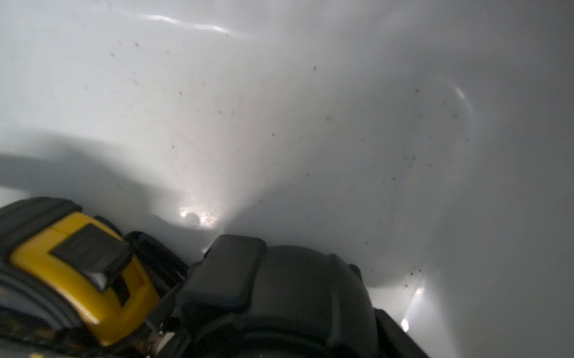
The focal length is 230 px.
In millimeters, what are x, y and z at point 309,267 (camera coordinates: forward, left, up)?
(76, -7, -29)

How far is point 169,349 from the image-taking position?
0.061 meters

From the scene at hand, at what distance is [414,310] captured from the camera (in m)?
0.110

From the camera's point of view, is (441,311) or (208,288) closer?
(208,288)

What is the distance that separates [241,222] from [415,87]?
78 millimetres

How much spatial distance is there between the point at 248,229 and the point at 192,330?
40mm

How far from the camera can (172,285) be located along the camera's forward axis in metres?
0.091

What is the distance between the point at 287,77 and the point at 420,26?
41 mm

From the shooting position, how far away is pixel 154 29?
0.224ft

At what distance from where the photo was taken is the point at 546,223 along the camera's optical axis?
0.071 meters

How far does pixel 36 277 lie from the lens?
62 millimetres

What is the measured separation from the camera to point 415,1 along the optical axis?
0.069m

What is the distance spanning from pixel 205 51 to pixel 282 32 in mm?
24

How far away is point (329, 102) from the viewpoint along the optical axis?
78 mm

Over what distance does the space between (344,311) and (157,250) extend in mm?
75

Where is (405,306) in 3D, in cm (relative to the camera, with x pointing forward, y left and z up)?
(11.1, -5.8, -5.9)

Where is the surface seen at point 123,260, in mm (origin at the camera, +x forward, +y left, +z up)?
(77, 59, -27)

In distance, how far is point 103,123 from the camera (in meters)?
0.078

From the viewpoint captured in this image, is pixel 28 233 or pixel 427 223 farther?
pixel 427 223

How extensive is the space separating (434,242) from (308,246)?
54 millimetres
